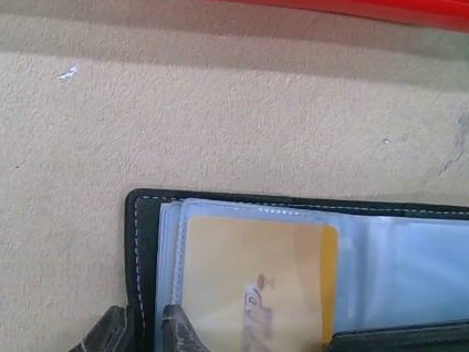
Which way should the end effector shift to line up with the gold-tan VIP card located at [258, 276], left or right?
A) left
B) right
B)
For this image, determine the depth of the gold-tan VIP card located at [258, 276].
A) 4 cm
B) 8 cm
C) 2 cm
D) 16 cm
D)
